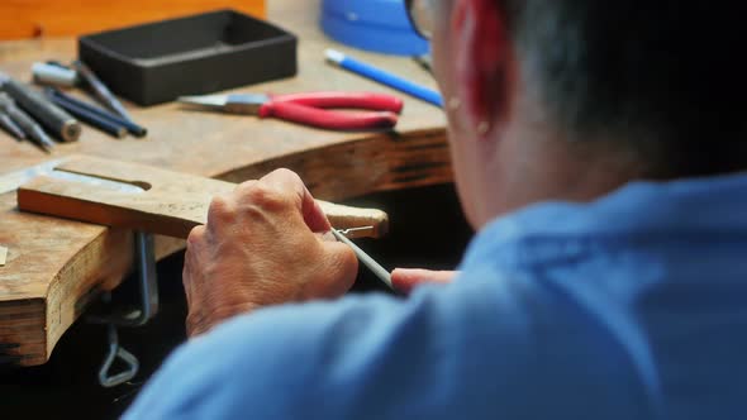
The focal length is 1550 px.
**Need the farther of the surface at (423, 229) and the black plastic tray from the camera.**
The surface at (423, 229).

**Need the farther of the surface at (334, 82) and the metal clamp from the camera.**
The surface at (334, 82).

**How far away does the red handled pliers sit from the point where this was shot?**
Approx. 97.6 cm.

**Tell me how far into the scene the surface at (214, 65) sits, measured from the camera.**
Approx. 99.2 cm.

